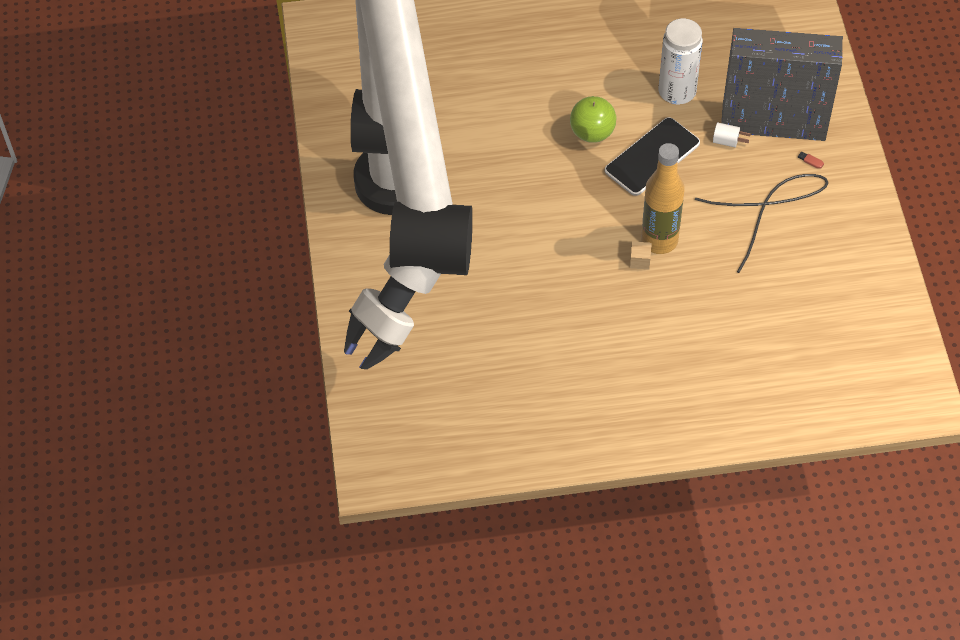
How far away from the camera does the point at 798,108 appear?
315.6 cm

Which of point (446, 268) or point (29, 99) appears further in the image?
point (29, 99)

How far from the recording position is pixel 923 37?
4.432 meters

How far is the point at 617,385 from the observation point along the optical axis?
2979 millimetres

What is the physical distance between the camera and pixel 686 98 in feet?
10.663

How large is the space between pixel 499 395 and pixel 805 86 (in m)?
0.704

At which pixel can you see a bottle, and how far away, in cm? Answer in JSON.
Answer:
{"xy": [663, 203], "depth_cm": 298.9}

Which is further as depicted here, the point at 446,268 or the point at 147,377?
the point at 147,377

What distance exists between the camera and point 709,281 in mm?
3077

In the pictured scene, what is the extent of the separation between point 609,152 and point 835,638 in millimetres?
1080

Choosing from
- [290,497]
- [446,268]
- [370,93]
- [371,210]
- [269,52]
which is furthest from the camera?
[269,52]

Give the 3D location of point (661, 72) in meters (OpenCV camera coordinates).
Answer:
(0.300, -0.410, 3.225)

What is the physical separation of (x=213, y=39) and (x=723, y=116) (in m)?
1.652

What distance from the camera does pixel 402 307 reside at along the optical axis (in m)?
2.789

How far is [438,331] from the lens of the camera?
9.961ft

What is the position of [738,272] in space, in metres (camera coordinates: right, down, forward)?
(0.409, -0.075, 3.085)

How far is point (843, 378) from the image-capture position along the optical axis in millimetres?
2978

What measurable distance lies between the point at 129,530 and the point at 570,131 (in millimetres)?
1241
